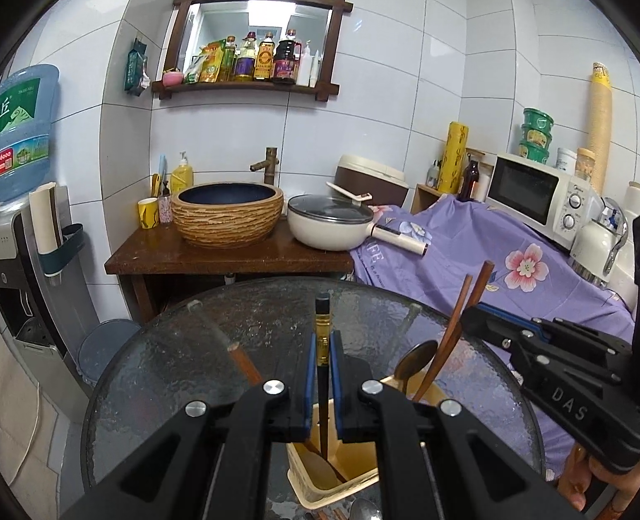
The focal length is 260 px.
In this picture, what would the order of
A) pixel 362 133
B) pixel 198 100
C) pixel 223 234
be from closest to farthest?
1. pixel 223 234
2. pixel 198 100
3. pixel 362 133

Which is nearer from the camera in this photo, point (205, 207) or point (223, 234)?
point (205, 207)

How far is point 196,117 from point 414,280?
41.62 inches

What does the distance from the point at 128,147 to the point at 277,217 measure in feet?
2.105

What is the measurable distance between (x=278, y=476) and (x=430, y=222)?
100.9 centimetres

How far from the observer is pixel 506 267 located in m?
0.680

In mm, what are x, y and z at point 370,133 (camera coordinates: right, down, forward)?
(233, -592, 1062)

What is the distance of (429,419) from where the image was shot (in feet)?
0.205

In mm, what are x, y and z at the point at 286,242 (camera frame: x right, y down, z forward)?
(-111, -57, 833)

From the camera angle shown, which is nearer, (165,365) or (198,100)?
(165,365)

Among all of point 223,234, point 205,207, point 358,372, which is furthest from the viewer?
point 223,234

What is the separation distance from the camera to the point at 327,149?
3.472 feet

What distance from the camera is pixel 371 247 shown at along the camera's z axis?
812 millimetres

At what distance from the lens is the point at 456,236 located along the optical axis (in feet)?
2.897

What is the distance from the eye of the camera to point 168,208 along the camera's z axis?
853 mm

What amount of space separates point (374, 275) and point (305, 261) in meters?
0.221

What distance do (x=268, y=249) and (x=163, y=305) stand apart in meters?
0.475

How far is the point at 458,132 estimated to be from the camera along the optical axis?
0.943 m

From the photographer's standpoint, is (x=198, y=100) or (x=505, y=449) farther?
(x=198, y=100)

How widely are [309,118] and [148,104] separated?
2.324 feet

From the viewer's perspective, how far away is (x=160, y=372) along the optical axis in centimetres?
32.8

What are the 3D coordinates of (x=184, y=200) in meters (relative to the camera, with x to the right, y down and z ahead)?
(-0.473, -0.214, 0.782)

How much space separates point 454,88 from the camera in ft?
3.283
